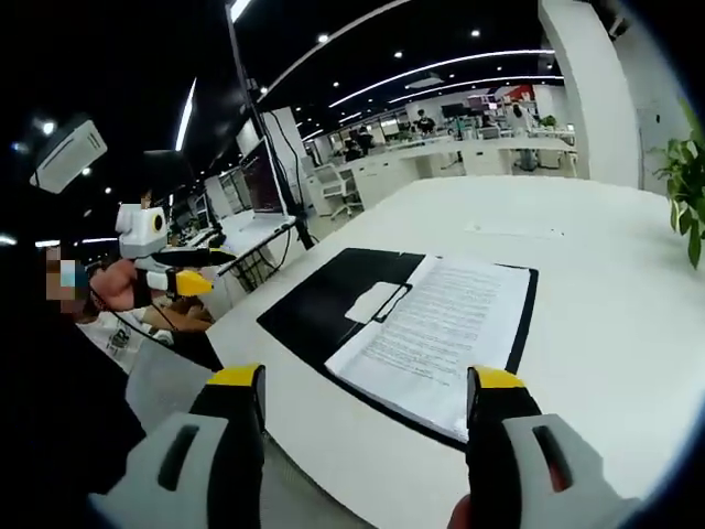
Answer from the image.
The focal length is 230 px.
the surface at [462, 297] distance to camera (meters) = 0.334
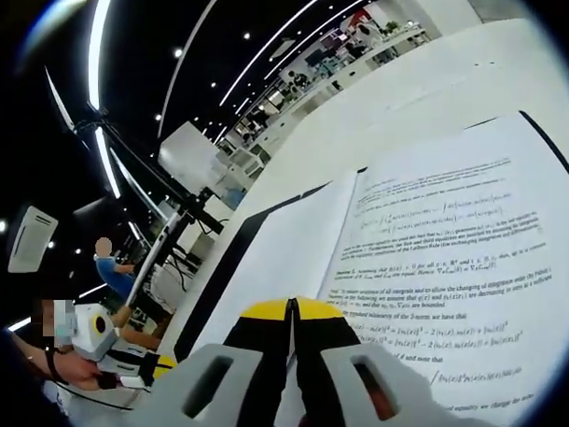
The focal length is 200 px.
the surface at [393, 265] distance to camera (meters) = 0.099
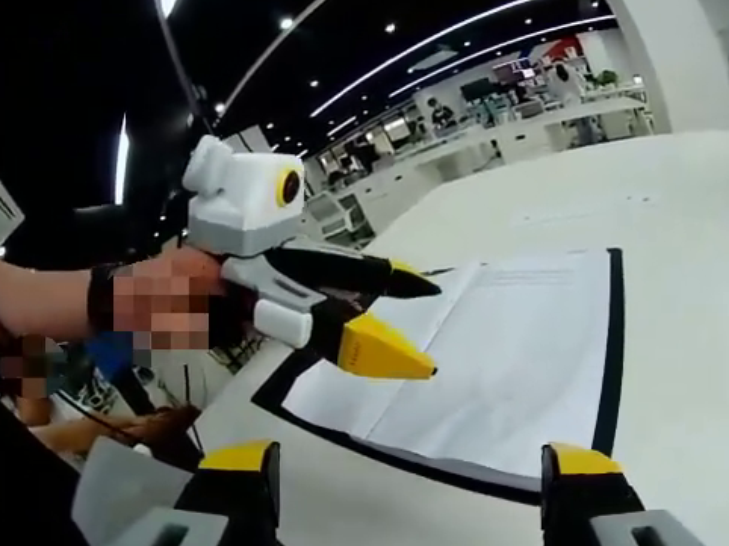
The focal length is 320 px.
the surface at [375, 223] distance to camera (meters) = 3.069
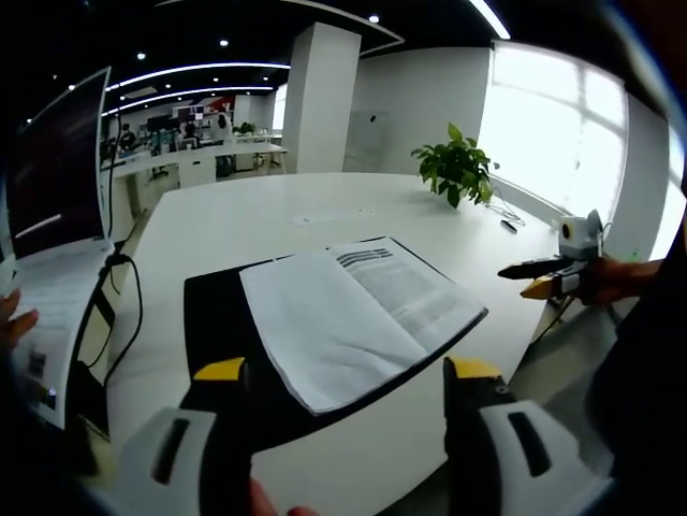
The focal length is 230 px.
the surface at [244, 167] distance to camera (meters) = 4.314
